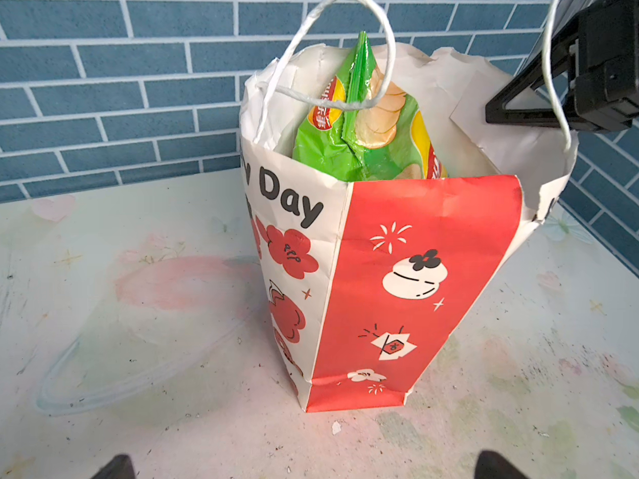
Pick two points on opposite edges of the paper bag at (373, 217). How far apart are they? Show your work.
Real span ~ 17.5 cm
Edges: (241, 117), (477, 296)
Apparent span = sqrt((477 - 241)**2 + (296 - 117)**2) = 296 px
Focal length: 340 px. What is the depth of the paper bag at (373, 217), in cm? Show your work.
Depth = focal length * real span / apparent span = 340 * 17.5 / 296 = 20.1 cm
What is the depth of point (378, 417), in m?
0.368
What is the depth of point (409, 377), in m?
0.309
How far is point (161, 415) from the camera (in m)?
0.338
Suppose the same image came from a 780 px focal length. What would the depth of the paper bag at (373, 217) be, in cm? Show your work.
Depth = focal length * real span / apparent span = 780 * 17.5 / 296 = 46.1 cm
